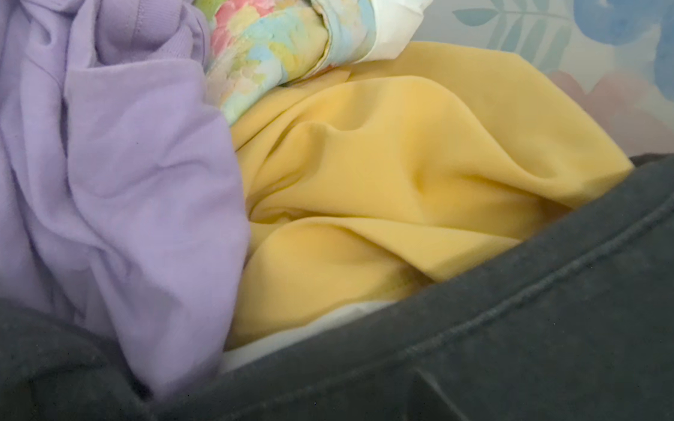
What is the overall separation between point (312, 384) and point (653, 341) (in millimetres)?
98

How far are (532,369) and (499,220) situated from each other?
0.189 feet

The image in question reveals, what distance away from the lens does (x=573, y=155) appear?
182mm

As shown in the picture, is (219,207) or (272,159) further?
(272,159)

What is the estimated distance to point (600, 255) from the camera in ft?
0.48

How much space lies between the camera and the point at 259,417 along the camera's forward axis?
107 millimetres

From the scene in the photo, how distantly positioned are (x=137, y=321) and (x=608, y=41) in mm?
316

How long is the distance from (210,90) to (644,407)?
16.8cm

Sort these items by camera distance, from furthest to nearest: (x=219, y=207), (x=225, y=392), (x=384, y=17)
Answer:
1. (x=384, y=17)
2. (x=219, y=207)
3. (x=225, y=392)

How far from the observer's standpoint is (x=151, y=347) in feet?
0.38

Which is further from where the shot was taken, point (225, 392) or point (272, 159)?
point (272, 159)

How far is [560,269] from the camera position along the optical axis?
14.2cm

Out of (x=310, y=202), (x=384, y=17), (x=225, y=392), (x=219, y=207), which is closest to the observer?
(x=225, y=392)

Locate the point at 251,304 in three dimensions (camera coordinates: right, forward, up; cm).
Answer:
(-2.9, 13.2, -2.9)

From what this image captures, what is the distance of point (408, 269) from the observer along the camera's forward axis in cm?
14.4

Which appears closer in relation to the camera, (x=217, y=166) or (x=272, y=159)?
(x=217, y=166)

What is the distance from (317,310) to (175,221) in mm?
52

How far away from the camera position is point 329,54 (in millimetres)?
214

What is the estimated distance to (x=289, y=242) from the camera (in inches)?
5.48

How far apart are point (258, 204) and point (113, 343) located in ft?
0.26

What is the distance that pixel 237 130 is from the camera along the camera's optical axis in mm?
167

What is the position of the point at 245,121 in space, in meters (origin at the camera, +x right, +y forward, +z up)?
(-0.040, 0.169, 0.036)

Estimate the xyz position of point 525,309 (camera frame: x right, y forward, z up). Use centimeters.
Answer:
(4.9, 13.6, -2.5)
